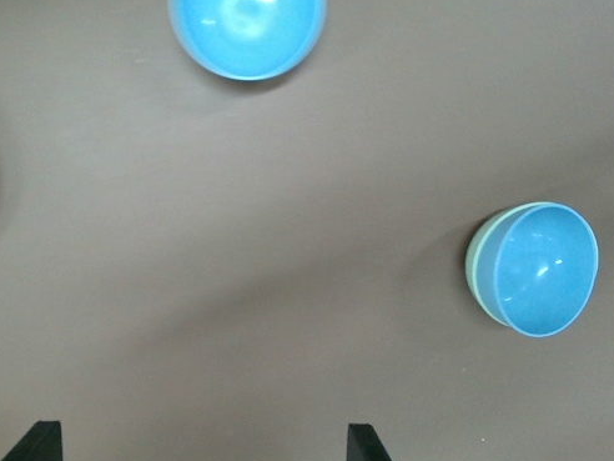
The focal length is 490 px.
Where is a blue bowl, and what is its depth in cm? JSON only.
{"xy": [246, 3], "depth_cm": 47.5}
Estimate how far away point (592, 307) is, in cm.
56.3
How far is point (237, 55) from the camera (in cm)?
48.0
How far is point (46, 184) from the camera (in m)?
0.502
